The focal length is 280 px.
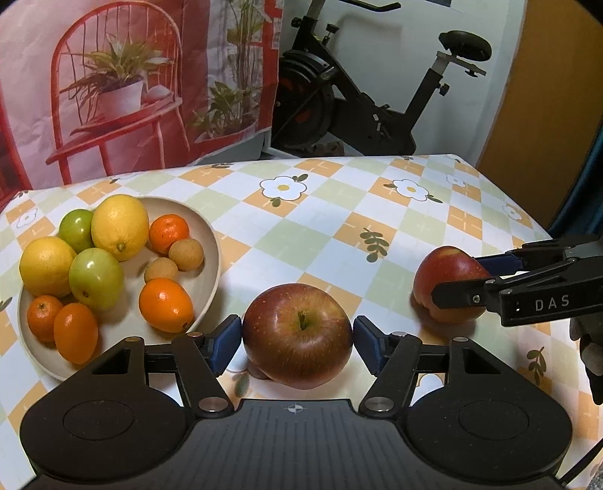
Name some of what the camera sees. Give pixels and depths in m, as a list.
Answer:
- beige bowl (209, 264): 0.222 m
- exercise bike (388, 130): 1.082 m
- printed backdrop (132, 87): 0.572 m

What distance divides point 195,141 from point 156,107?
0.223 meters

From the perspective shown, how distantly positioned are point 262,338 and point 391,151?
3.915ft

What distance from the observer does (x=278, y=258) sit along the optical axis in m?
0.257

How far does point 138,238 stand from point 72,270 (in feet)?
0.212

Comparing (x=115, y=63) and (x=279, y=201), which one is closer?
(x=279, y=201)

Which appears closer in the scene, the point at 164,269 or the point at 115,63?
the point at 164,269

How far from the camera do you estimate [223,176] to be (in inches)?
13.84

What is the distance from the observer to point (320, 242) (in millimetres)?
278

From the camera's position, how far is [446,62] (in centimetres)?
76.1

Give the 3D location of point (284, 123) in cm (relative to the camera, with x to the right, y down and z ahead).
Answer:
(-5.5, -63.8, 127.7)

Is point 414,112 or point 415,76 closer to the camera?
point 414,112

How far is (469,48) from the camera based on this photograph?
62.9 cm

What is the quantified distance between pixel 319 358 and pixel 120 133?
31.45 inches

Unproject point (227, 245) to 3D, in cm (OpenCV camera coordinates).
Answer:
(-6.5, -0.9, 26.3)

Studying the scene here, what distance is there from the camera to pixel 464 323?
0.218m

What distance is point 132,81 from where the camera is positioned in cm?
56.1

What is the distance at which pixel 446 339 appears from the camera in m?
0.207
